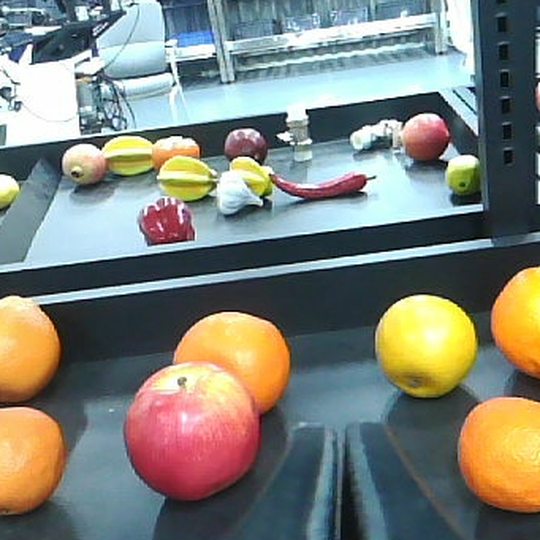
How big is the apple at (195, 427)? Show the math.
True size: about 9.3 cm
Endpoints: (130, 460), (253, 398)
Size in pixels = sqrt((253 - 130)^2 + (460 - 398)^2) = 138 px
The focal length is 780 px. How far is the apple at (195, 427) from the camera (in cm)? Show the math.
Distance = focal length * true size / size in pixels = 780 * 9.3 / 138 = 52.6 cm
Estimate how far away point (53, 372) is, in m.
0.743
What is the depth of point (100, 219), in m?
1.256
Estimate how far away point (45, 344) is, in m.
0.727
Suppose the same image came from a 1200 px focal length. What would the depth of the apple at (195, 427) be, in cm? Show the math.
Distance = focal length * true size / size in pixels = 1200 * 9.3 / 138 = 80.9 cm
